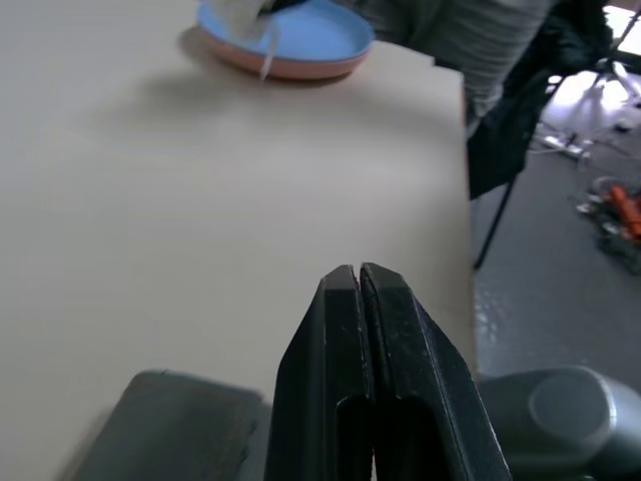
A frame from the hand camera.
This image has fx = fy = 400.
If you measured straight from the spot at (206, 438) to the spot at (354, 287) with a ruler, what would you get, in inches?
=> About 3.0 in.
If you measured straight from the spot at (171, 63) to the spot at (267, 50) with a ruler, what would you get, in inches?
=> About 3.7 in.
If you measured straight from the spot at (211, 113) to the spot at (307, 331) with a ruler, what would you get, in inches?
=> About 11.3 in.
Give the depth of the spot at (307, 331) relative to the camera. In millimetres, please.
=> That's 71 mm.
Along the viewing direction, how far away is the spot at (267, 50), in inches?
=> Depth: 14.3 in.
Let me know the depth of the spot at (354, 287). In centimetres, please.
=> Estimated at 8.0 cm.
